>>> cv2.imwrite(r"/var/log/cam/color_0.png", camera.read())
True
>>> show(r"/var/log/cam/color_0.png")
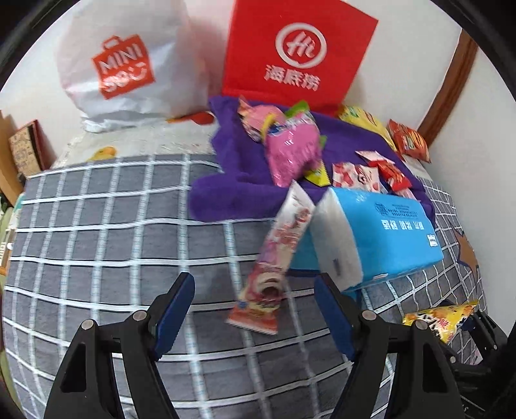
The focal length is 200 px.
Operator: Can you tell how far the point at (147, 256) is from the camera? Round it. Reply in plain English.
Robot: From where the picture was taken, the point at (147, 256) is about 15 centimeters away.
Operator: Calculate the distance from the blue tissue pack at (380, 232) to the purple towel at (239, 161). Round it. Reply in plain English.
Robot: The estimated distance from the purple towel at (239, 161) to the blue tissue pack at (380, 232) is 14 centimeters.
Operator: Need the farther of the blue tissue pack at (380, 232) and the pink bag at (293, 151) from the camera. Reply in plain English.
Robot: Given the blue tissue pack at (380, 232) and the pink bag at (293, 151), the farther one from the lens is the pink bag.
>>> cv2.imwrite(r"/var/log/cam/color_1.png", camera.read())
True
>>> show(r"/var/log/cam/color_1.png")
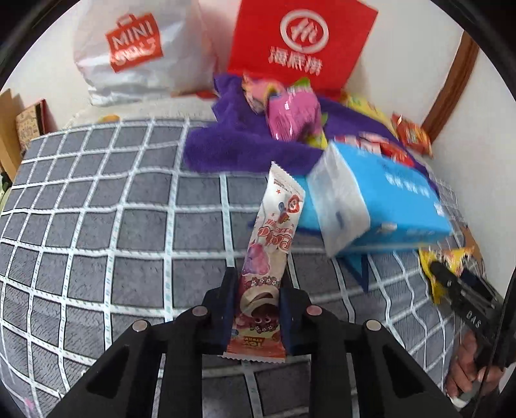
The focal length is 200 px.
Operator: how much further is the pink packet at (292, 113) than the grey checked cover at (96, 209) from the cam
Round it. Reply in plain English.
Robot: Along the optical axis, the pink packet at (292, 113) is offset behind the grey checked cover at (96, 209) by 5 centimeters.
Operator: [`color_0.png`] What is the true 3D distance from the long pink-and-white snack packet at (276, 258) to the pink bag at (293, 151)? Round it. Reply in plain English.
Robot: The direct distance between the long pink-and-white snack packet at (276, 258) and the pink bag at (293, 151) works out to 11 centimeters.
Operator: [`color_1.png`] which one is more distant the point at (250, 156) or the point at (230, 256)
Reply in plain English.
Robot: Of the pair the point at (250, 156) and the point at (230, 256), the one farther out is the point at (250, 156).
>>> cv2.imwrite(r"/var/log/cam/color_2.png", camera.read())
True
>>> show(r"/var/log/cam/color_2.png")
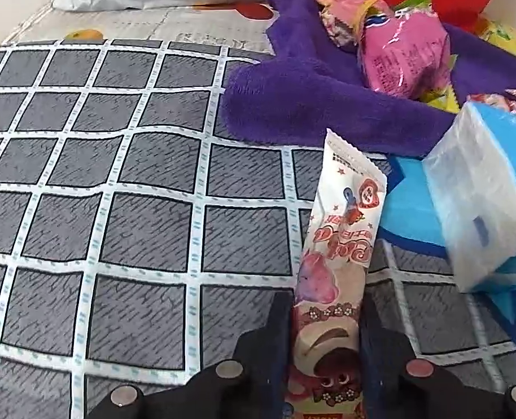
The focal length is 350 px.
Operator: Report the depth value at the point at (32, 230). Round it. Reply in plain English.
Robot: The image puts the point at (32, 230) at a depth of 13 centimeters.
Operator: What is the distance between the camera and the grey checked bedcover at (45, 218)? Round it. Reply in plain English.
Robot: The z-distance from the camera to the grey checked bedcover at (45, 218) is 14 centimeters.
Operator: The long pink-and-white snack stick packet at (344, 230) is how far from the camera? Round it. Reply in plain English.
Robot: Relative to the camera, the long pink-and-white snack stick packet at (344, 230) sits at a depth of 12 centimeters.
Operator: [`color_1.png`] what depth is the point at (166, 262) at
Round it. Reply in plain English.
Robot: The z-distance from the camera to the point at (166, 262) is 12 centimeters.
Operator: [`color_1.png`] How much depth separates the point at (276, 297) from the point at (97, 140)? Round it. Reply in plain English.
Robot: Subtracting the depth of the point at (276, 297) from that of the point at (97, 140) gives 7 centimeters.
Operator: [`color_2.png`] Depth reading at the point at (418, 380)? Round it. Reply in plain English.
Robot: The image puts the point at (418, 380) at a depth of 6 centimeters.
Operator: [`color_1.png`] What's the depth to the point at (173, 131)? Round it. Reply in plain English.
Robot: Along the camera's viewing axis, the point at (173, 131) is 19 centimeters out.
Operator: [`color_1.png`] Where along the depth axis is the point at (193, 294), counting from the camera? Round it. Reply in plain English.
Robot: The depth of the point at (193, 294) is 11 centimeters.
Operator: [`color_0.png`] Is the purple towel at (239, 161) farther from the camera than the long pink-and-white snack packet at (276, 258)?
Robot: Yes
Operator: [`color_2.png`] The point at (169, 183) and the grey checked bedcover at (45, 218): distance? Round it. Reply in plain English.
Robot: The estimated distance from the grey checked bedcover at (45, 218) to the point at (169, 183) is 6 centimeters.
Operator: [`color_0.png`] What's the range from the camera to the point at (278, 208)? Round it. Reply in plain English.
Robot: The distance between the lens and the point at (278, 208) is 18 centimeters.
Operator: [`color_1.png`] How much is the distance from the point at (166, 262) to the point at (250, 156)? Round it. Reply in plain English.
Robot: Between the point at (166, 262) and the point at (250, 156), the distance is 11 centimeters.
